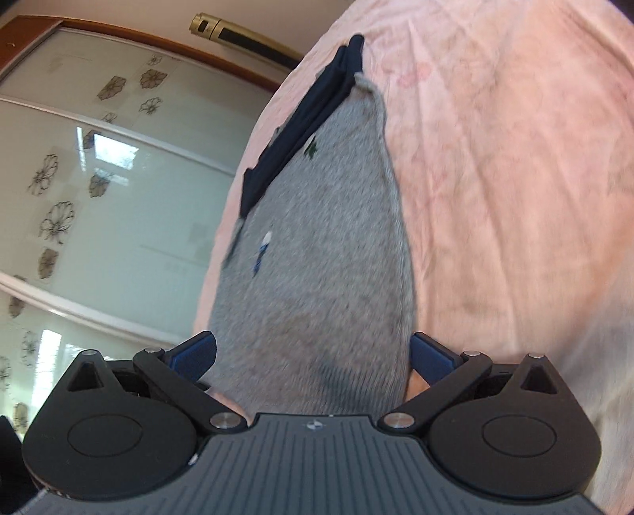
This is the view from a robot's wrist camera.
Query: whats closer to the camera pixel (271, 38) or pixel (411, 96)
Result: Pixel (411, 96).
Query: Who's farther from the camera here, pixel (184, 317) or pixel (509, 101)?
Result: Pixel (184, 317).
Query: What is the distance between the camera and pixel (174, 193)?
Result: Roughly 108.9 cm.
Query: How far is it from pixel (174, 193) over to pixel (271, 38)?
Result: Roughly 102.5 cm.
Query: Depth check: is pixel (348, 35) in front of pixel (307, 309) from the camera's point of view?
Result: Nope.
